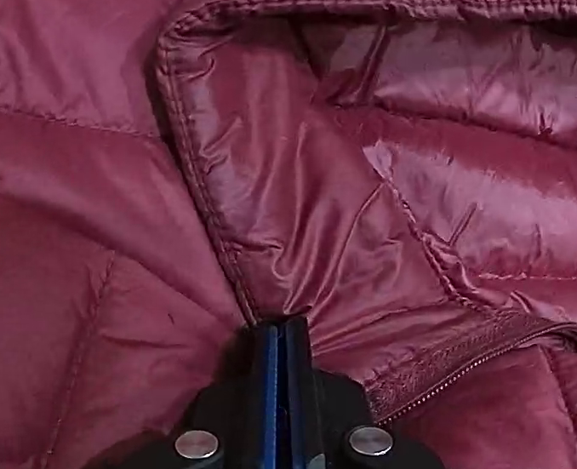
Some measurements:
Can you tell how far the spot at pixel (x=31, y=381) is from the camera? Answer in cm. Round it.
8 cm
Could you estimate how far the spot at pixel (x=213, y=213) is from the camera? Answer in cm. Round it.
11 cm
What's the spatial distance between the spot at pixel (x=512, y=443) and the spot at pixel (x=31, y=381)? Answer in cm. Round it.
10 cm
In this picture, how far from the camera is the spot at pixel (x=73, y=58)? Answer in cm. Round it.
11 cm
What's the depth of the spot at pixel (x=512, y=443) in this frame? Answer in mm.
100 mm
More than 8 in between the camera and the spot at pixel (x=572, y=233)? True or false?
false
